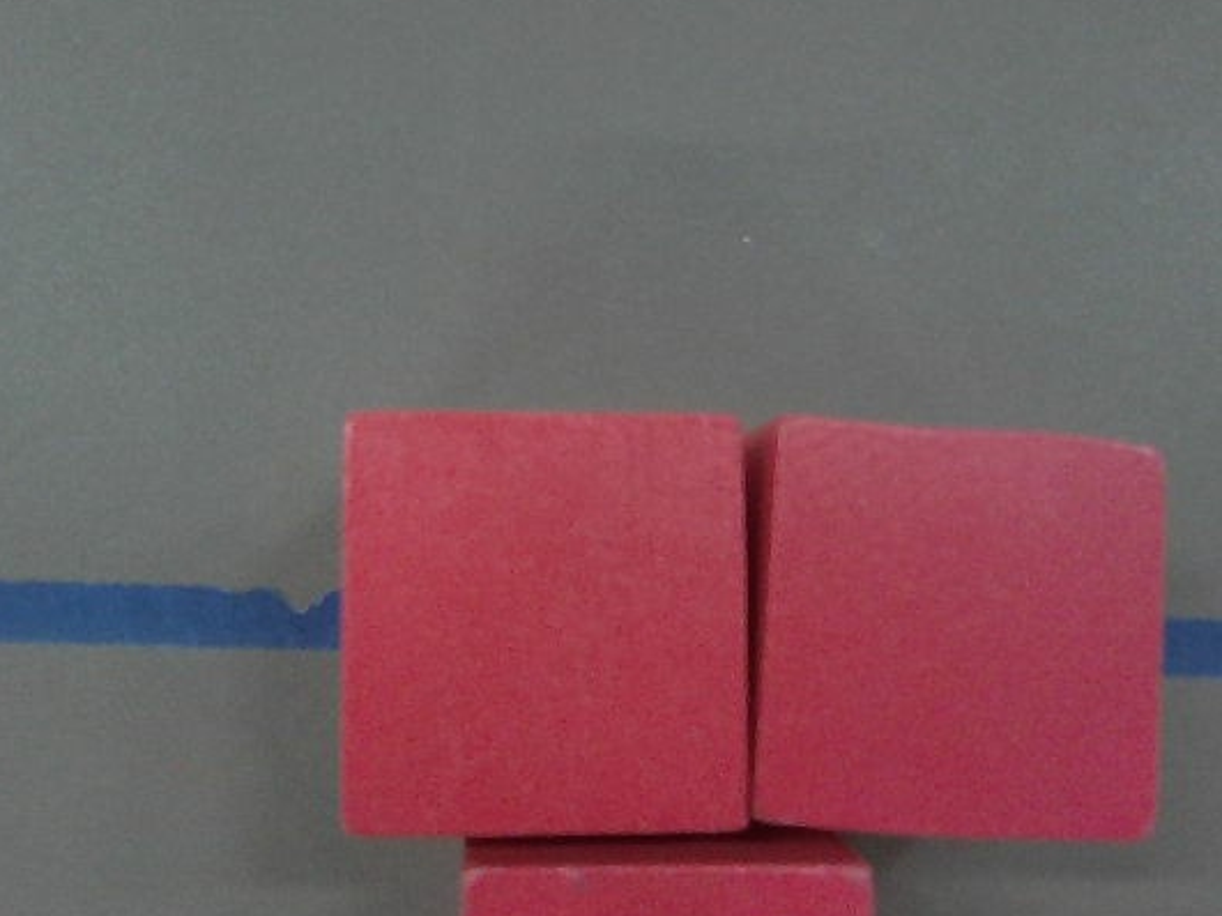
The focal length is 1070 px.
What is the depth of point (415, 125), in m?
0.184
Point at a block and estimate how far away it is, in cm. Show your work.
Position in the image: (958, 622)
Edge pixels: (754, 623), (1161, 634)
Size in the image = √((1161 − 754)² + (634 − 623)²) = 407 px
True size ≈ 5.2 cm
Distance = focal length × true size / size in the image = 1070 × 5.2 / 407 = 13.7 cm
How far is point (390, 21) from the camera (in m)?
0.185
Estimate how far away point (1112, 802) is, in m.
0.132
